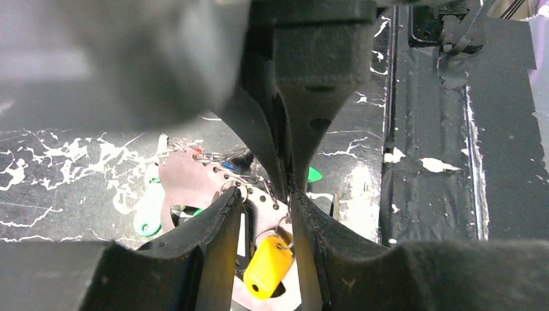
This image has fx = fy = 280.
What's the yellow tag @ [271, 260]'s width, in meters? Looks like 0.022 m.
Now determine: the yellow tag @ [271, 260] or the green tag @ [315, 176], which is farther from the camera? The green tag is the more distant one.
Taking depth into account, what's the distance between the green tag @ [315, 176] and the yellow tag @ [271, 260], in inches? Approximately 3.3 in.
